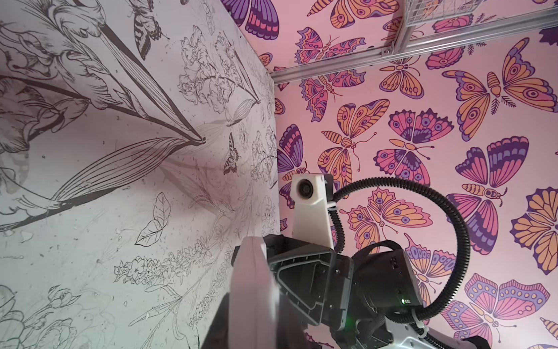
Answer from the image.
The extra depth of the spot at [434, 163] over the remote at [252, 296] is 0.677 m.
Seen from the camera, the spot at [49, 10] lies at a depth of 0.164 m.
In this image, the depth of the spot at [305, 326] is roughly 0.246 m.
Between the spot at [354, 181] and the spot at [171, 146], the object deeper in the scene is the spot at [354, 181].
